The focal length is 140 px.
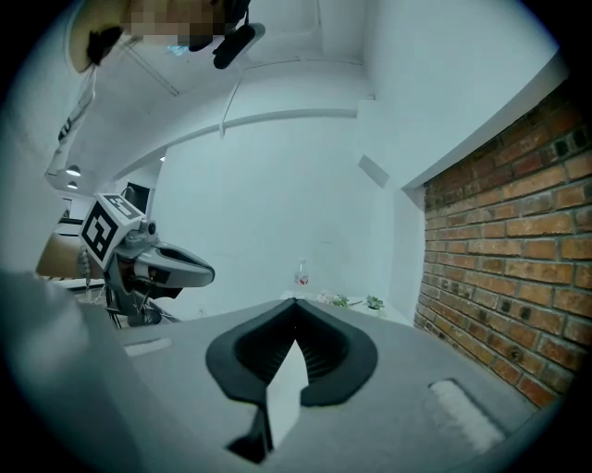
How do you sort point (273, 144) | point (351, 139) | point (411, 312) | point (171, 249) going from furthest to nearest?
point (273, 144) > point (351, 139) > point (411, 312) > point (171, 249)

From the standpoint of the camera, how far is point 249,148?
1026 millimetres

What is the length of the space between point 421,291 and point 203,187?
1786mm

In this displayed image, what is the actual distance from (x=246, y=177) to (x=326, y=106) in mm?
871

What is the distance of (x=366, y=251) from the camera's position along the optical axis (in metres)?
0.835

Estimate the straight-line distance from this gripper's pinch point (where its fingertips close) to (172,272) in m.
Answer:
0.141

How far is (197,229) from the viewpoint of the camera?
1.074 metres

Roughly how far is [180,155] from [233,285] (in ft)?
5.054

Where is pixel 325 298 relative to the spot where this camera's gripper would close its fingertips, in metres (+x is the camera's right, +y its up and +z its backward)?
(0.133, -0.244, -0.468)

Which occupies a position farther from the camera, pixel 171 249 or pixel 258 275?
pixel 258 275

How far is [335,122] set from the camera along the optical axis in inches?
36.27

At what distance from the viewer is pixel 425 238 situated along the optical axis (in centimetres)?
62.1

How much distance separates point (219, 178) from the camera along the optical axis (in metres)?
1.056

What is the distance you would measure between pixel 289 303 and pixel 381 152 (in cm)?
97.6

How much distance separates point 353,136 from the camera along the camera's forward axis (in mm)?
892

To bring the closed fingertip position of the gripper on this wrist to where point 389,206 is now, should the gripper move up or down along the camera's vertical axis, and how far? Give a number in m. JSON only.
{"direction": "up", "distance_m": 0.205}

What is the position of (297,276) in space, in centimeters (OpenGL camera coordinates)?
(0.4, -21.2, -64.0)

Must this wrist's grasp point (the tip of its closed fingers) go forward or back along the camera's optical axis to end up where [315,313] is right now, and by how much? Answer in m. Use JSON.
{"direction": "back", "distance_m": 0.025}

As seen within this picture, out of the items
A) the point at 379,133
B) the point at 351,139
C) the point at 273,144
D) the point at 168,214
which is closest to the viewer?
the point at 379,133

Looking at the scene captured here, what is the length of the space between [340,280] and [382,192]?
2.107 feet

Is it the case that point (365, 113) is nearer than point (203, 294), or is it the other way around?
point (365, 113)

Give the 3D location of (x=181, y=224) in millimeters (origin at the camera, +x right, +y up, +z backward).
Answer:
(-1107, 77, -1116)

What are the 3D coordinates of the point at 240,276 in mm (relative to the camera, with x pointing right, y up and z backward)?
(-427, -338, -979)

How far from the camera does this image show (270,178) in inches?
38.46

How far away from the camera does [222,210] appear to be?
103.3cm

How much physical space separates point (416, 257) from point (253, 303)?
111.6 cm

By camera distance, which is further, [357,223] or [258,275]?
[258,275]
